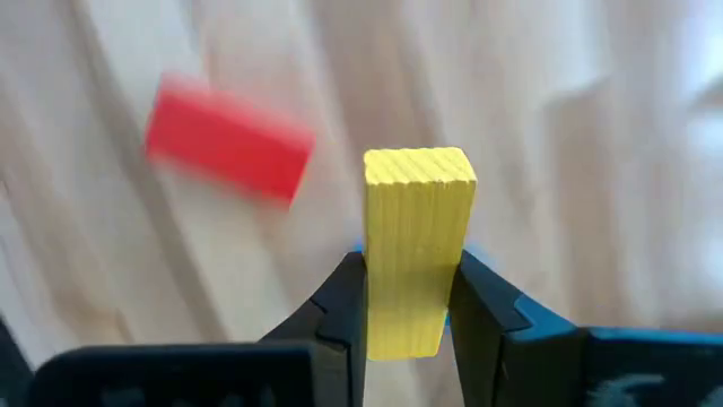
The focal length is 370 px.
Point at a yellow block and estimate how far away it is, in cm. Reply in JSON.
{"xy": [420, 180], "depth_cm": 7.7}
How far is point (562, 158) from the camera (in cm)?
19.1
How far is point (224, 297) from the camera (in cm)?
18.8
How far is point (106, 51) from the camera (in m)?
0.160
